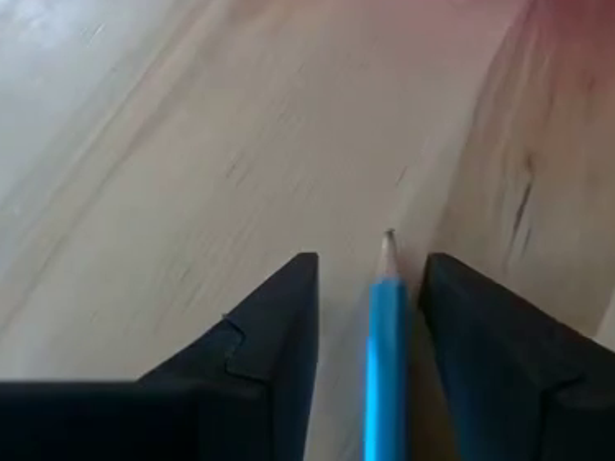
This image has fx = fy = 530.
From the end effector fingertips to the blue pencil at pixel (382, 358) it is 1.6 cm.
